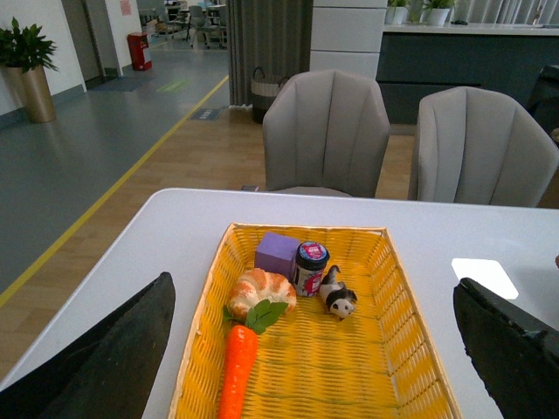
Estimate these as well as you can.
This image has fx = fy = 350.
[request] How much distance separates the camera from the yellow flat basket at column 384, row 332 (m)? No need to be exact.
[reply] 0.49 metres
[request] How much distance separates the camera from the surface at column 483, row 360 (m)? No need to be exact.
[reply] 0.09 metres
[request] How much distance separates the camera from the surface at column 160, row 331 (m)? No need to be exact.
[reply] 0.09 metres
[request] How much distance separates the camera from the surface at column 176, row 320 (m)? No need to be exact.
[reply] 0.52 metres
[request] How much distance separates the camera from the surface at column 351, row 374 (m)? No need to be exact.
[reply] 0.43 metres
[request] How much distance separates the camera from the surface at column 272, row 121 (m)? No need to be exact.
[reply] 1.10 metres
